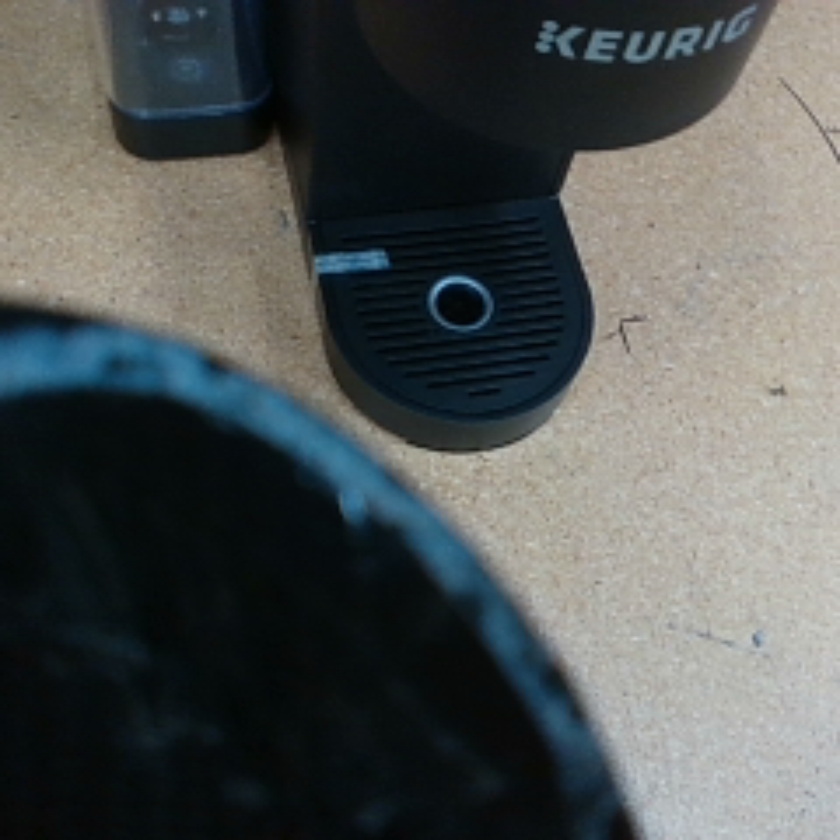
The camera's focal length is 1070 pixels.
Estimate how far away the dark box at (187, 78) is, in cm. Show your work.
Actual size ≈ 7.2 cm
Endpoints: (110, 78), (271, 78)
Apparent size = 271 − 110 = 161 px
Distance = focal length × actual size / apparent size = 1070 × 7.2 / 161 = 47.9 cm
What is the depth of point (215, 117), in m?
0.503
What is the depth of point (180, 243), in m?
0.502
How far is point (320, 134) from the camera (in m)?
0.426
